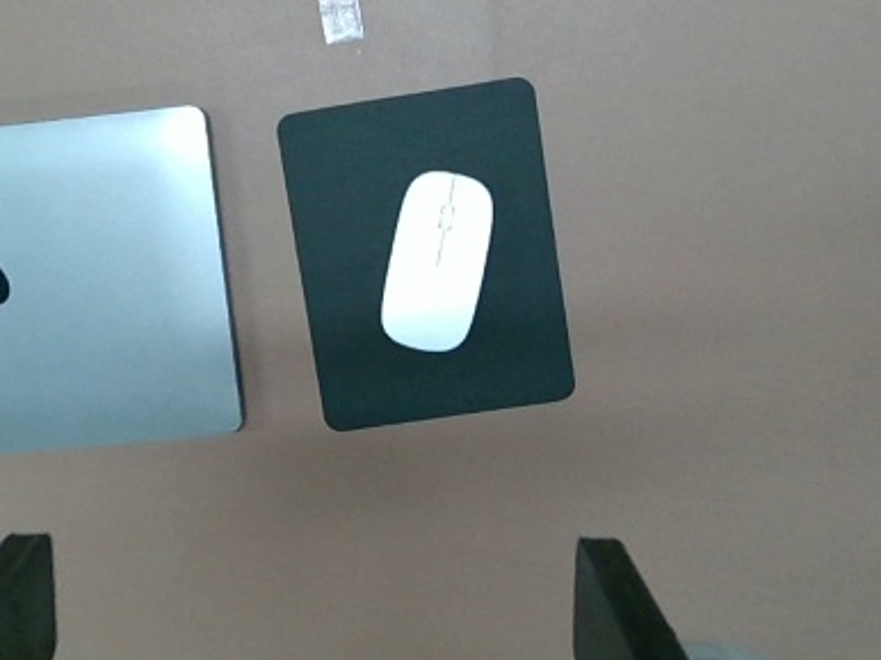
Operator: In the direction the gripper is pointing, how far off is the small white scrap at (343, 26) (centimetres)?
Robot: 40.7 centimetres.
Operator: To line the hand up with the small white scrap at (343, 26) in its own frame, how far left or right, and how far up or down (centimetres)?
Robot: Left 0.9 centimetres / up 15.2 centimetres.
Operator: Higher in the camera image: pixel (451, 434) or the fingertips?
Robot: Pixel (451, 434).
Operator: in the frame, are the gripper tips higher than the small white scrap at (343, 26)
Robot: No.
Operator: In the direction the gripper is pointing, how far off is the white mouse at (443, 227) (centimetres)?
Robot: 40.4 centimetres.
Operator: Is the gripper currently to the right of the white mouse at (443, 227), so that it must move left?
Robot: No.
